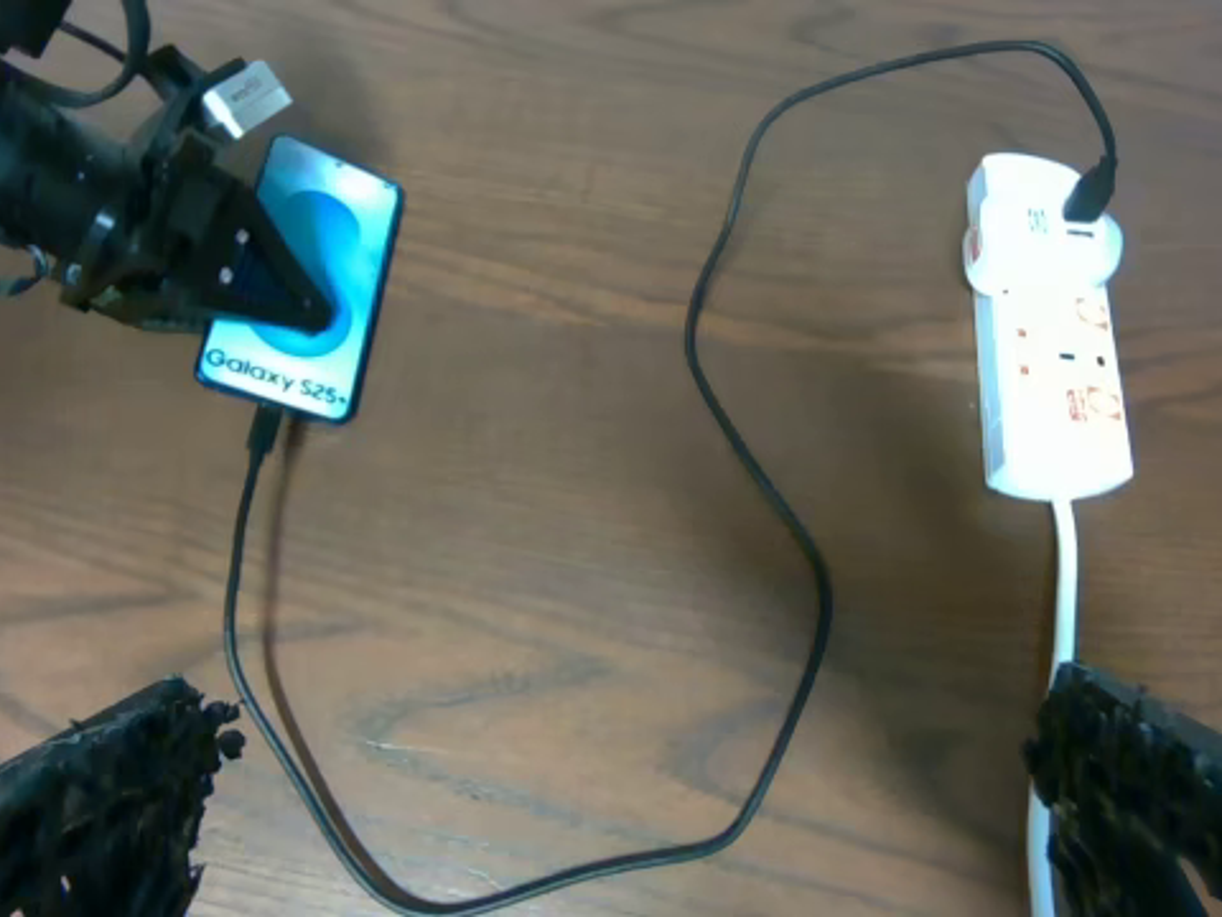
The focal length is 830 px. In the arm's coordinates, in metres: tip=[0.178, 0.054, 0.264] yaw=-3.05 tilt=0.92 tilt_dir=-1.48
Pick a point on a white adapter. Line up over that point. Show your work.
White adapter: pixel (1045, 258)
Where the gripper would land: (600, 857)
Offset right in the image ≈ 0.214 m
Offset up in the image ≈ 0.263 m
Image right, in the arm's axes = (cos(yaw), sin(yaw)) = (cos(-3.05), sin(-3.05)) = (-0.996, -0.091)
Image up, in the arm's axes = (-sin(yaw), cos(yaw)) = (0.091, -0.996)
Move = offset right · image right + offset up · image up = 0.214 · (-0.996, -0.091) + 0.263 · (0.091, -0.996) = (-0.189, -0.281) m
New position = tip + move = (0.178, 0.054) + (-0.189, -0.281) = (-0.011, -0.227) m
Length of the move = √((-0.189)² + (-0.281)²) = 0.339 m
Lined up before the move (within 0.02 m)? 0.339 ≥ 0.02, so no
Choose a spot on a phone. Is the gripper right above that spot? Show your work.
Phone: pixel (332, 202)
Where the gripper would land: (600, 857)
Offset right in the image ≈ -0.148 m
Offset up in the image ≈ 0.312 m
Image right, in the arm's axes = (cos(yaw), sin(yaw)) = (cos(-3.05), sin(-3.05)) = (-0.996, -0.091)
Image up, in the arm's axes = (-sin(yaw), cos(yaw)) = (0.091, -0.996)
Move = offset right · image right + offset up · image up = -0.148 · (-0.996, -0.091) + 0.312 · (0.091, -0.996) = (0.176, -0.297) m
New position = tip + move = (0.178, 0.054) + (0.176, -0.297) = (0.354, -0.243) m
Length of the move = √(0.176² + (-0.297)²) = 0.345 m
Lined up (within 0.02 m)? 0.345 ≥ 0.02, so no
